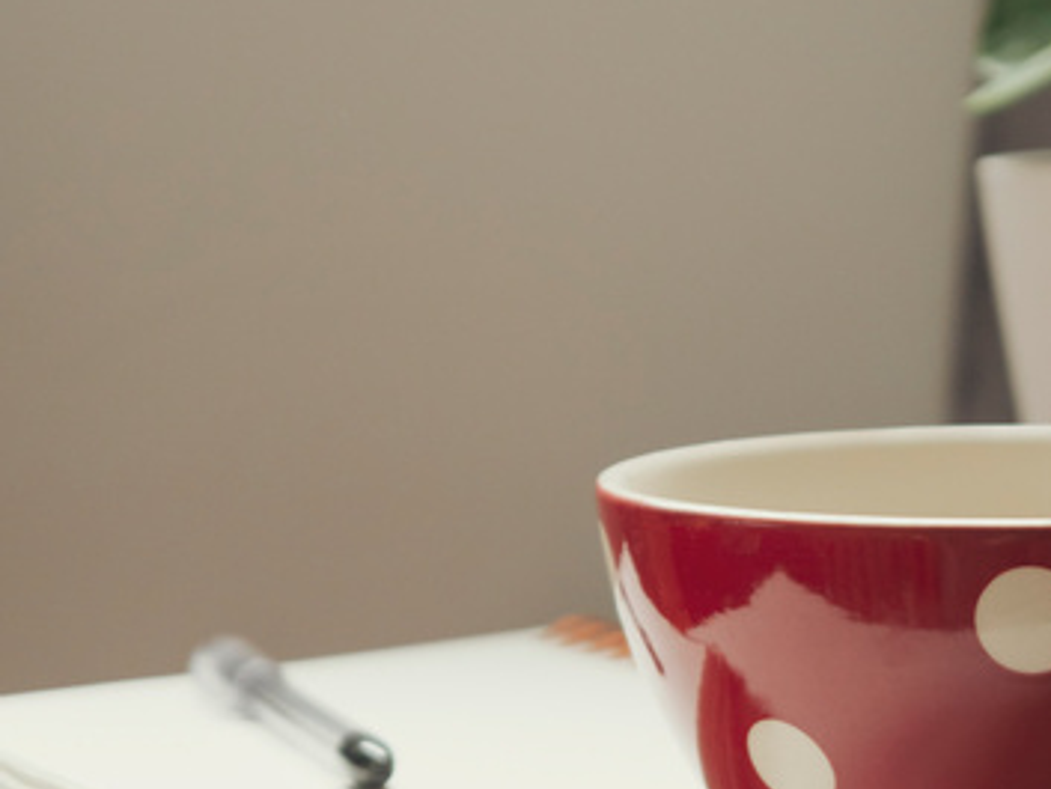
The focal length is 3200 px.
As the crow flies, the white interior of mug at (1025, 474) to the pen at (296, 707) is thirteen centimetres.
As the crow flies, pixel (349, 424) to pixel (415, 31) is nine centimetres.
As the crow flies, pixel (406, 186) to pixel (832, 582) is thirty-one centimetres.
